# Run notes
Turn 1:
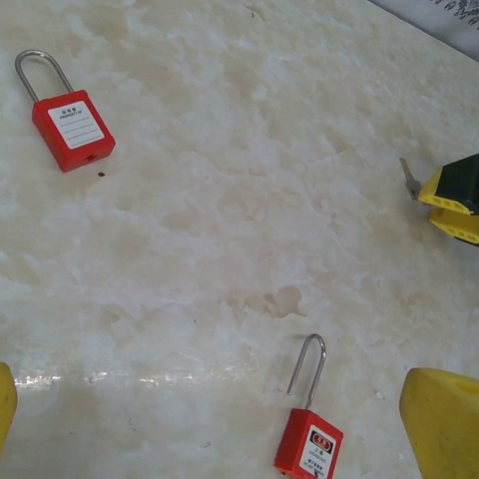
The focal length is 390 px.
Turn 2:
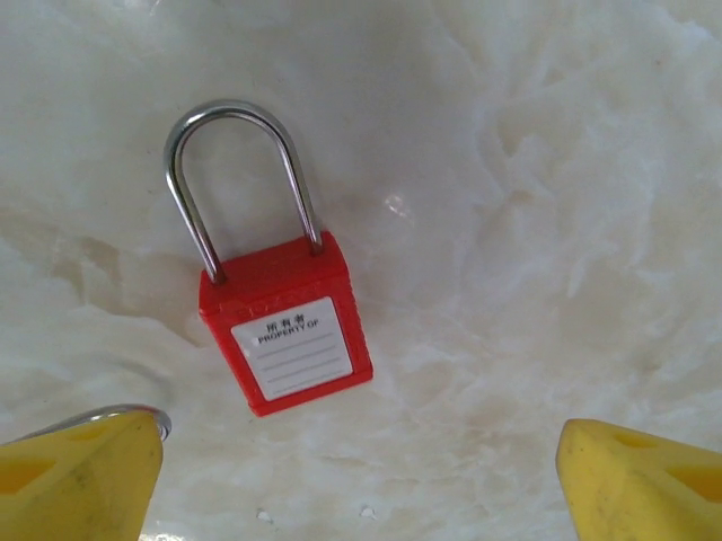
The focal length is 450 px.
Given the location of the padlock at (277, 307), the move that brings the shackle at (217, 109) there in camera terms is 12 millimeters to the right, 47 millimeters down and 10 millimeters forward.
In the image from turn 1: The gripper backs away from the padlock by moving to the right.
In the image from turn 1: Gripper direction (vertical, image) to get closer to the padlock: up.
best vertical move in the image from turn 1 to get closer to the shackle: up
